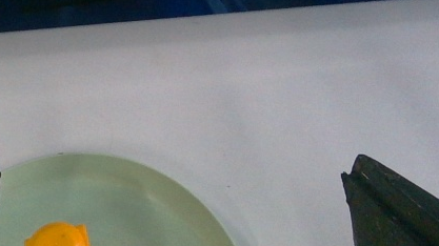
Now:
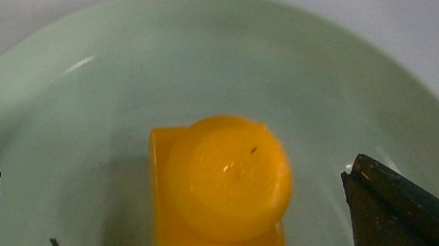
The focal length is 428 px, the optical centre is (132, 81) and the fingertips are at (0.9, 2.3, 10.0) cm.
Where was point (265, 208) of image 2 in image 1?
out of view
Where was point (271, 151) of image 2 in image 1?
[71, 234]
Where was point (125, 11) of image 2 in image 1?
[14, 175]
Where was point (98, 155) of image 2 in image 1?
out of view
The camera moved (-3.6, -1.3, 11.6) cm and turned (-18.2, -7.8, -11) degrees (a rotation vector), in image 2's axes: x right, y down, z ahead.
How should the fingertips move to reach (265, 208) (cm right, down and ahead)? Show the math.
Match in image 1: out of view, so can't triangulate
Depth by eye ≈ 8.6 cm
Right of the camera = (x - centre x) × depth / focal length = (265 - 132) × 8.6 / 428 = 2.7 cm
Down from the camera = (y - centre y) × depth / focal length = (208 - 81) × 8.6 / 428 = 2.6 cm
Offset = (right, down, depth) - fingertips = (2.7, 2.6, 8.6) - (0.9, 2.3, 10.0) = (1.8, 0.3, -1.4) cm
Would the fingertips close on that exact spot? yes
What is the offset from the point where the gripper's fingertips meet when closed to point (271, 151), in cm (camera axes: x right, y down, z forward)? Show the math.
Match in image 1: (71, 234)
Lens distortion: small
Without the rotation = (71, 234) rotated by (18.2, 7.8, 11) degrees = (118, 84)
Disparity in x = 118 - 271 = -153 px
Pixels from centre = 118 - 132 = -14 px
Depth = (focal length × move right - pixels from centre × move ahead) / disparity = (428 × (-3.6) - (-14) × 11.6) / (-153) = (-1540.8 - (-162.4)) / (-153) = -1378.4 / (-153) = 9.0 cm
Right of the camera = (x - centre x) × depth / focal length = (271 - 132) × 9.0 / 428 = 2.9 cm
Down from the camera = (y - centre y) × depth / focal length = (151 - 81) × 9.0 / 428 = 1.5 cm
Offset = (right, down, depth) - fingertips = (2.9, 1.5, 9.0) - (0.9, 2.3, 10.0) = (2.0, -0.8, -1.0) cm
Would the fingertips close on that exact spot? maybe
